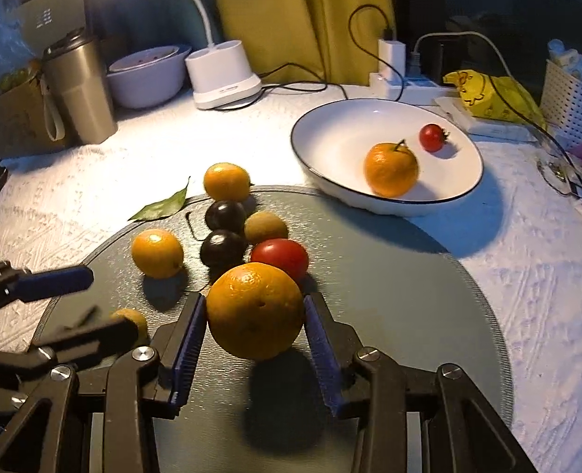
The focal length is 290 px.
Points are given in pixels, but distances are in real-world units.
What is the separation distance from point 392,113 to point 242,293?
27.2cm

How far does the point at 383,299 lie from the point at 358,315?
0.061ft

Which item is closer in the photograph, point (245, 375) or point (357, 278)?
point (245, 375)

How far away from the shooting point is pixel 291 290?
0.117 m

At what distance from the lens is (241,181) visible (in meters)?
0.209

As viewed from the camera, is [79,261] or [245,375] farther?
[79,261]

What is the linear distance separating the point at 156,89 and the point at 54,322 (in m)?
0.358

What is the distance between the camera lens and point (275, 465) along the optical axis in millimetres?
105

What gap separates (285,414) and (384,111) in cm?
30.0

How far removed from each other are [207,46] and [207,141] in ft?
0.650

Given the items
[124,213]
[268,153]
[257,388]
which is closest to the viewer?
[257,388]

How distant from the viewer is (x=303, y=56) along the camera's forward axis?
389mm

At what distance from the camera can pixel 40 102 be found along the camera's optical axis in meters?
0.249

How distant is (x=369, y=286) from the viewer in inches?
6.71

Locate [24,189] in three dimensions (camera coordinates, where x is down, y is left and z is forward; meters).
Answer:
(-0.062, 0.369, 0.268)

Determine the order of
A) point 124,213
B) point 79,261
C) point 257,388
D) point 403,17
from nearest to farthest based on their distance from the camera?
point 257,388 < point 79,261 < point 124,213 < point 403,17

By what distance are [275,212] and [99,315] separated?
0.491 feet

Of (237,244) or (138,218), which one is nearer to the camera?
(237,244)

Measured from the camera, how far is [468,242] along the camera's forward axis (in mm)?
188

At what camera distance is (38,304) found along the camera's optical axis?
16.0cm

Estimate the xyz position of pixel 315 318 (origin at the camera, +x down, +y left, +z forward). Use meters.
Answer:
(0.030, -0.010, 0.103)

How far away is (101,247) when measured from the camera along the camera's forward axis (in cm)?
19.9

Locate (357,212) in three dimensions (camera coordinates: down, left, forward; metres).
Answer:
(-0.017, -0.050, 0.212)
